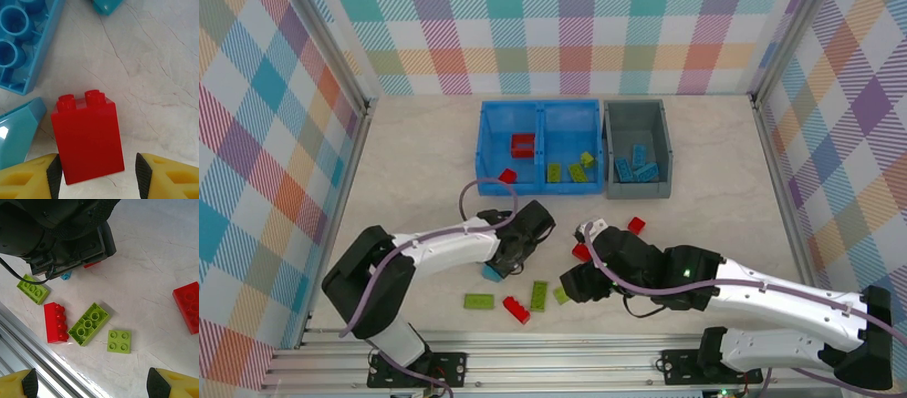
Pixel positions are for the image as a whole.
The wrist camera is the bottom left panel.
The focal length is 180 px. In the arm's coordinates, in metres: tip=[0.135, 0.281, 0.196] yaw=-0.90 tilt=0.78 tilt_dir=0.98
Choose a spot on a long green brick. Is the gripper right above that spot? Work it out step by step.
Long green brick: at (89, 323)
Going straight down, the gripper lands at: (127, 367)
Gap right in the image ≈ -0.054 m
Gap up in the image ≈ 0.065 m
Image right, in the arm's axes = (cos(yaw), sin(yaw)) = (cos(-0.90), sin(-0.90)) = (0.622, -0.783)
Image up, in the arm's axes = (-sin(yaw), cos(yaw)) = (0.783, 0.622)
Move = gap right * image right + gap up * image up = -0.054 * (0.622, -0.783) + 0.065 * (0.783, 0.622) = (0.017, 0.083) m
New position = tip + move = (0.135, 0.281) + (0.017, 0.083) = (0.152, 0.364) m
Distance to move = sqrt(0.017^2 + 0.083^2) = 0.085 m
Lined up (within 0.02 m)? 0.085 >= 0.02, so no
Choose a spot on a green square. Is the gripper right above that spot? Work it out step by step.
Green square: at (119, 340)
Going straight down, the gripper lands at: (127, 367)
Gap right in the image ≈ -0.008 m
Gap up in the image ≈ 0.037 m
Image right, in the arm's axes = (cos(yaw), sin(yaw)) = (cos(-0.90), sin(-0.90)) = (0.622, -0.783)
Image up, in the arm's axes = (-sin(yaw), cos(yaw)) = (0.783, 0.622)
Move = gap right * image right + gap up * image up = -0.008 * (0.622, -0.783) + 0.037 * (0.783, 0.622) = (0.024, 0.029) m
New position = tip + move = (0.135, 0.281) + (0.024, 0.029) = (0.159, 0.310) m
Distance to move = sqrt(0.024^2 + 0.029^2) = 0.038 m
Lined up (within 0.02 m)? 0.038 >= 0.02, so no
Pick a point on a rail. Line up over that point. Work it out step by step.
Rail: at (13, 337)
Going straight down, the gripper lands at: (127, 367)
Gap right in the image ≈ -0.210 m
Gap up in the image ≈ 0.052 m
Image right, in the arm's axes = (cos(yaw), sin(yaw)) = (cos(-0.90), sin(-0.90)) = (0.622, -0.783)
Image up, in the arm's axes = (-sin(yaw), cos(yaw)) = (0.783, 0.622)
Move = gap right * image right + gap up * image up = -0.210 * (0.622, -0.783) + 0.052 * (0.783, 0.622) = (-0.090, 0.197) m
New position = tip + move = (0.135, 0.281) + (-0.090, 0.197) = (0.045, 0.478) m
Distance to move = sqrt((-0.090)^2 + 0.197^2) = 0.217 m
Lined up before moving (within 0.02 m)? 0.217 >= 0.02, so no
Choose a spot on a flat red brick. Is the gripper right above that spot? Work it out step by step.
Flat red brick: at (196, 308)
Going straight down, the gripper lands at: (127, 367)
Gap right in the image ≈ 0.095 m
Gap up in the image ≈ 0.074 m
Image right, in the arm's axes = (cos(yaw), sin(yaw)) = (cos(-0.90), sin(-0.90)) = (0.622, -0.783)
Image up, in the arm's axes = (-sin(yaw), cos(yaw)) = (0.783, 0.622)
Move = gap right * image right + gap up * image up = 0.095 * (0.622, -0.783) + 0.074 * (0.783, 0.622) = (0.117, -0.028) m
New position = tip + move = (0.135, 0.281) + (0.117, -0.028) = (0.252, 0.253) m
Distance to move = sqrt(0.117^2 + (-0.028)^2) = 0.120 m
Lined up (within 0.02 m)? 0.120 >= 0.02, so no
